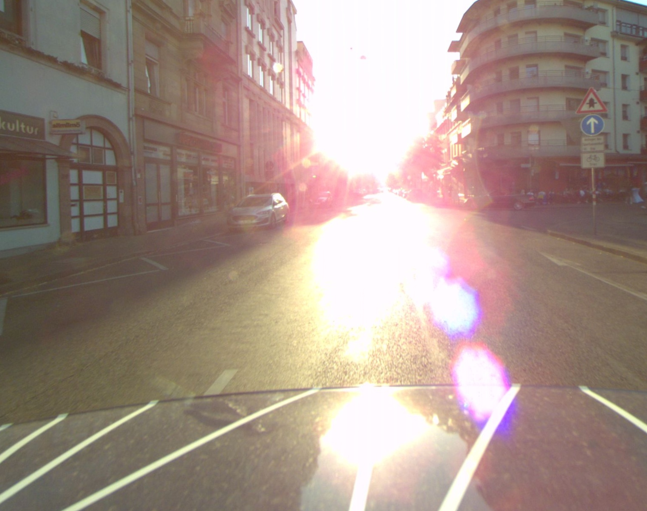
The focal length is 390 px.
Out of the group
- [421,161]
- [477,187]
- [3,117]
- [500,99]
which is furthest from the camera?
[421,161]

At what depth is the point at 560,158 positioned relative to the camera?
28521 millimetres

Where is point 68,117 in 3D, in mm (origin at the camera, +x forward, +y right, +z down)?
(12125, -7277, -4101)

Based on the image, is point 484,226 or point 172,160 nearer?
point 484,226

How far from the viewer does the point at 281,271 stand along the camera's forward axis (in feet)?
27.6

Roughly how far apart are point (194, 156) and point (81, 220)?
23.9 feet

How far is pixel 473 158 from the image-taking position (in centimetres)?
3324

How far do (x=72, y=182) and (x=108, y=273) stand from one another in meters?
4.69

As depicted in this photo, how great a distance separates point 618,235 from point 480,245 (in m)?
4.37

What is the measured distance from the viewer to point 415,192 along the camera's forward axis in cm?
5256

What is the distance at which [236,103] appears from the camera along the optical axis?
23979 millimetres

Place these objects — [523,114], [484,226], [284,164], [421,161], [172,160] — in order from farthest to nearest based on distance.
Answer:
[421,161]
[284,164]
[523,114]
[172,160]
[484,226]

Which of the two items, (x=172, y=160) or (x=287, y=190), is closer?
(x=172, y=160)

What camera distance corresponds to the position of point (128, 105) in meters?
14.4

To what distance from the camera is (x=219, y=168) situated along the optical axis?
22.1 meters

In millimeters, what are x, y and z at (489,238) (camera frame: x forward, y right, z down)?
(11719, 5338, -513)

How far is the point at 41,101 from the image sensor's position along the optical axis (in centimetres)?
1122

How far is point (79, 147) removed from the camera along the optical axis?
42.3 feet

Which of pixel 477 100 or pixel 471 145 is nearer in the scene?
pixel 477 100

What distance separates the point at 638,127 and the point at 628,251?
1344 inches

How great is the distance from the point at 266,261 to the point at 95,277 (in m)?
3.51

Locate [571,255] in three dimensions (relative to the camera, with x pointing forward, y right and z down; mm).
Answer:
(8497, 5927, 42)

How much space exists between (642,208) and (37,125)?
30.6m
